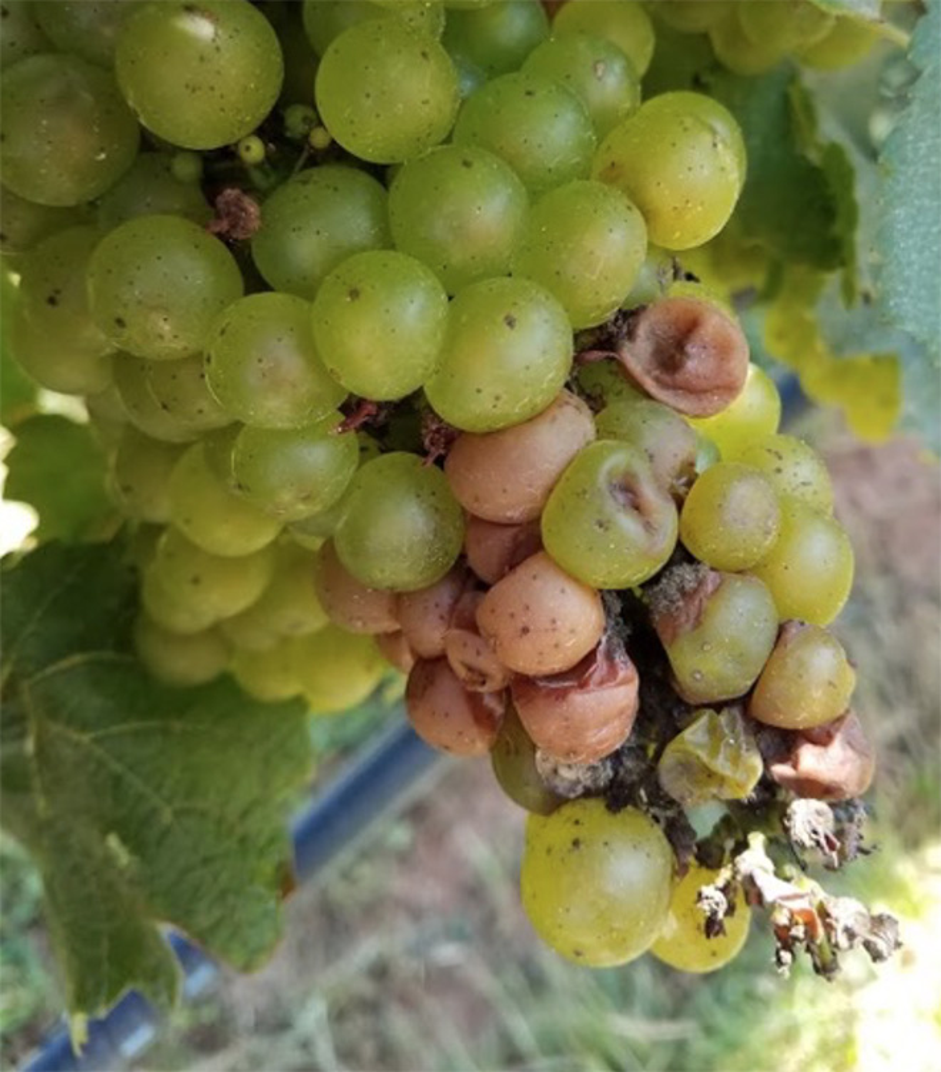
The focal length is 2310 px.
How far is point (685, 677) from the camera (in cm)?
21.7
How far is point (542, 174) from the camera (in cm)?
23.1
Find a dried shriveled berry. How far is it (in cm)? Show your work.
Pixel: (518, 462)
Edge pixels: (458, 501), (590, 414)
Span in pixels = √((590 - 458)² + (501 - 414)²) = 158 px
Real span ≈ 1.5 cm
Depth = focal length × real span / span in pixels = 2310 × 1.5 / 158 = 21.9 cm
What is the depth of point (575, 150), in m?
0.233
